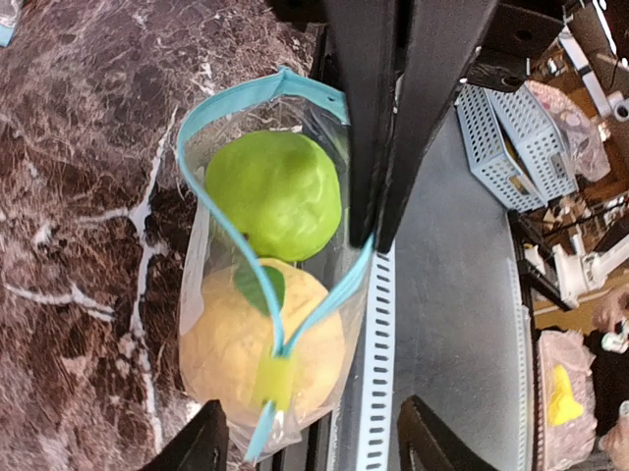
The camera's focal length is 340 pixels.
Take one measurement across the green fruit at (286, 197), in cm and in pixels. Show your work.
Actual size ≈ 6.3 cm
Opposite edges: (239, 139), (325, 244)
Apparent size = √((325 - 239)² + (244 - 139)²) = 136 px
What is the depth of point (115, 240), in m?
0.188
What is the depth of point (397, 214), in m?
0.085
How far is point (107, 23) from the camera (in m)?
0.227
